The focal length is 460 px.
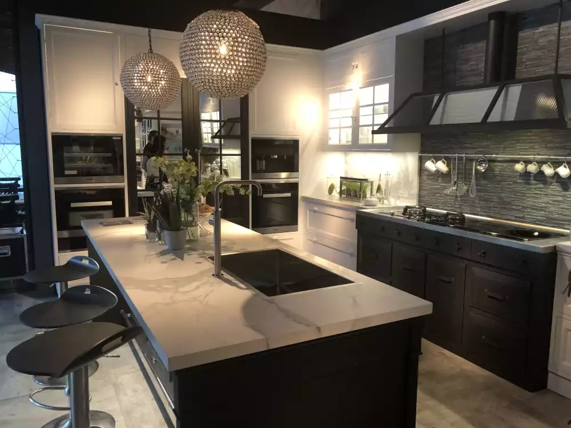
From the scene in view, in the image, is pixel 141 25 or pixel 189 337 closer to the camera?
pixel 189 337

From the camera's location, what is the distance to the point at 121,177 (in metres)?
4.31

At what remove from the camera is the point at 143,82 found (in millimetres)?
2918

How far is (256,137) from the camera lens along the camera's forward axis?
4938 mm

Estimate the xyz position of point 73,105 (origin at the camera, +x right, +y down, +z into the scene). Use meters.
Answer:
(-1.86, -0.95, 4.07)

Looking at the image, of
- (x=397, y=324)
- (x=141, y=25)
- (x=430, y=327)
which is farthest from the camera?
(x=141, y=25)

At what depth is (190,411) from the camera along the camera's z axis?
1375mm

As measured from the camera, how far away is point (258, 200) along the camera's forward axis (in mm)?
5066

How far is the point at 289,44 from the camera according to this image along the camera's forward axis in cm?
509

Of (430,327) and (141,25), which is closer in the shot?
(430,327)

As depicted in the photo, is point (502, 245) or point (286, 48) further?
point (286, 48)

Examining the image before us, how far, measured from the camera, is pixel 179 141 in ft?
15.0

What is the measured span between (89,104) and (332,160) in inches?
105

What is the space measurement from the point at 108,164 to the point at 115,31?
1.19 metres

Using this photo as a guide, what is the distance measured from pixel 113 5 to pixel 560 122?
3.75 meters

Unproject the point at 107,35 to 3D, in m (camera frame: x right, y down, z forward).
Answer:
(-1.59, -1.59, 4.14)

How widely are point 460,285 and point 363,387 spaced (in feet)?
6.01

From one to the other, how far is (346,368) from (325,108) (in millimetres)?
4043

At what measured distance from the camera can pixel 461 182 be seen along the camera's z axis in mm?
4016

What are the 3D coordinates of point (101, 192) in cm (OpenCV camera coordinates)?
(-169, -20, 427)

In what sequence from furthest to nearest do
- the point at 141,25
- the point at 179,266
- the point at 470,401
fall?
1. the point at 141,25
2. the point at 470,401
3. the point at 179,266

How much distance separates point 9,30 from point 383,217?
3915 millimetres

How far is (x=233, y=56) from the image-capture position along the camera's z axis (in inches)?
79.7
